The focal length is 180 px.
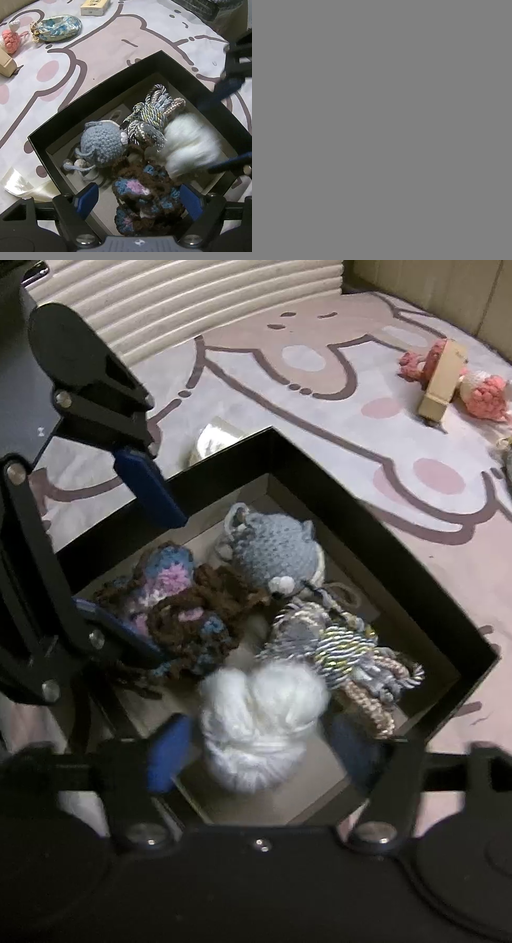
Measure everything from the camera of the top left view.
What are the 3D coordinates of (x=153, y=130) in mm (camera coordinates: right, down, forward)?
(31, 5, 199)

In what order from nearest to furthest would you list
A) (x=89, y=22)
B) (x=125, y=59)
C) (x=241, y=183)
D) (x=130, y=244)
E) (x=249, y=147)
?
(x=130, y=244), (x=249, y=147), (x=241, y=183), (x=125, y=59), (x=89, y=22)

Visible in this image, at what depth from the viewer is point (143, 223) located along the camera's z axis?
0.143 m

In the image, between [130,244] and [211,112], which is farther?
[211,112]

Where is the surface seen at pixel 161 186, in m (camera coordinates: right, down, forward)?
(0.032, 0.054, 0.153)

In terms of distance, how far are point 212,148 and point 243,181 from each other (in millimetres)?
121

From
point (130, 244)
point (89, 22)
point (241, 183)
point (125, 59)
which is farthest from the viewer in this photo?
point (89, 22)

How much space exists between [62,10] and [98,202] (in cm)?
44.1

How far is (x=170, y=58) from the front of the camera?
21.8 centimetres

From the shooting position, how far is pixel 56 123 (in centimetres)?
18.6

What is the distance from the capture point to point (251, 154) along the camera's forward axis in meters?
0.108

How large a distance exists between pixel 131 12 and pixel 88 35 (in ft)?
0.425

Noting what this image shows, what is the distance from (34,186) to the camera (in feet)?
0.685

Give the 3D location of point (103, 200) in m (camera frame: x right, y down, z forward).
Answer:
(-0.028, 0.090, 0.203)

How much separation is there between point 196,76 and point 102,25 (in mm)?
224

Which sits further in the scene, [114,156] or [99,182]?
[99,182]

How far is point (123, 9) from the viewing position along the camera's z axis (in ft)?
1.233

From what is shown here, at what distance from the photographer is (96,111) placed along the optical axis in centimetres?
23.0

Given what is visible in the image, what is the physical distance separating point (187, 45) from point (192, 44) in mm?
14

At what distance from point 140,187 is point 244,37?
165 millimetres

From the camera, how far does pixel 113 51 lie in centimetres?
30.9

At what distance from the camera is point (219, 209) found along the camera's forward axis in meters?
0.074

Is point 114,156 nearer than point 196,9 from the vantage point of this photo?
Yes
